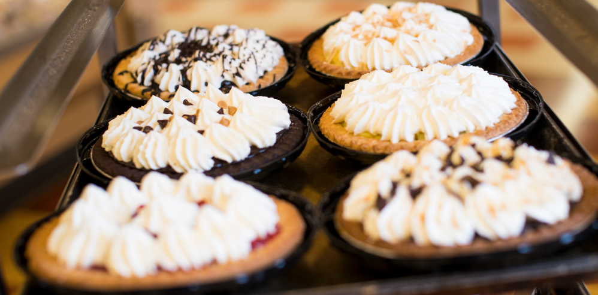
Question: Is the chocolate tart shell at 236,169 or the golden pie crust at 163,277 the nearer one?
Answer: the golden pie crust

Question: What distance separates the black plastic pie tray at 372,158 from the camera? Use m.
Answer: 0.80m

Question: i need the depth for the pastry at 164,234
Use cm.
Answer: 66cm

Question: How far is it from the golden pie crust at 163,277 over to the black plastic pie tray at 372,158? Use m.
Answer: 0.25m

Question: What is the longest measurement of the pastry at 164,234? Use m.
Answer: 0.23m

